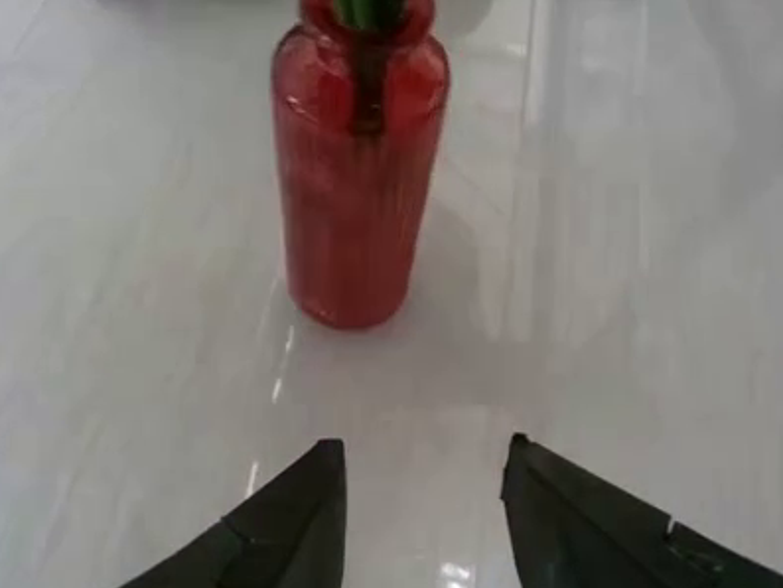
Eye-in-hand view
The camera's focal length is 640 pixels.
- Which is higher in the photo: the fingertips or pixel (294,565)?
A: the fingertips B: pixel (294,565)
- A
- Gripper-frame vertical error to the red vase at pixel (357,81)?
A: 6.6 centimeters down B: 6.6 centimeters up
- B
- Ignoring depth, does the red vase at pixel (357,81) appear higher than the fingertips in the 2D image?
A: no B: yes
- B
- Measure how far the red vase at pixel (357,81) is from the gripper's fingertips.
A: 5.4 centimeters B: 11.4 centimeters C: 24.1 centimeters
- B
